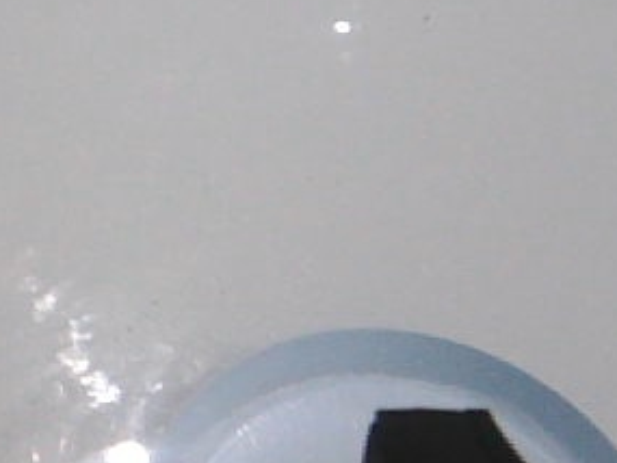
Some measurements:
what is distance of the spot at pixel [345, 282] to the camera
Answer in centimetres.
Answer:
Around 48.1 cm.
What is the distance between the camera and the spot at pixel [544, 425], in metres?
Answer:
Around 0.436 m.
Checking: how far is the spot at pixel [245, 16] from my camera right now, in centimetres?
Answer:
Roughly 61.1 cm.
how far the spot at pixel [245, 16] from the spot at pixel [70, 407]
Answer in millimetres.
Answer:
I get 277 mm.
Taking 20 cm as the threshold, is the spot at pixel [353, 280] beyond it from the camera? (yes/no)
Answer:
Yes.
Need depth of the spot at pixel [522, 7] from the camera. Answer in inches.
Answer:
Somewhere near 24.8 in.
